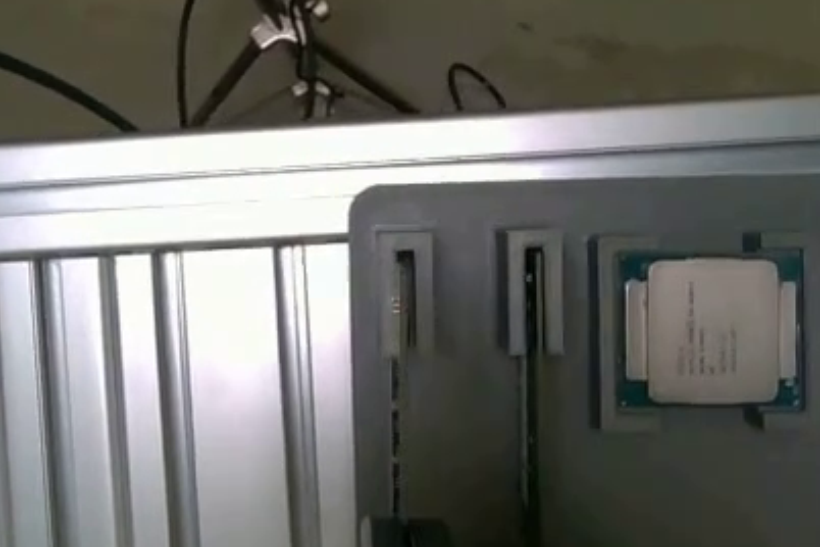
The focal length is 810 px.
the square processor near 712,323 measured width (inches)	2.0
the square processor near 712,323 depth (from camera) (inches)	9.2
